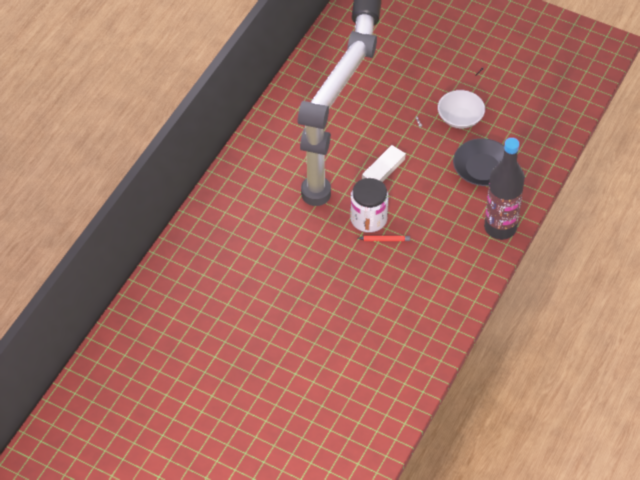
Prompt: Guess how far the jar at <369, 205> is from the lens.
Response: About 3.8 m.

Prompt: How far off is pixel <375, 178> from the bottle at <505, 194>?
Response: It's about 0.4 m.

Prompt: How far is it from the plate at <478, 160> over to the block at <385, 164>?
Response: Close to 0.2 m.

Prompt: Less than 2 m from the camera: is that where pixel <354, 58> is? Yes or no?
Response: no

Prompt: What's the spatial distance between pixel <465, 148> and pixel <356, 217>?
Response: That's roughly 0.3 m.

Prompt: i need the depth for the bottle at <505, 194>
Response: I'd say 3.7 m.

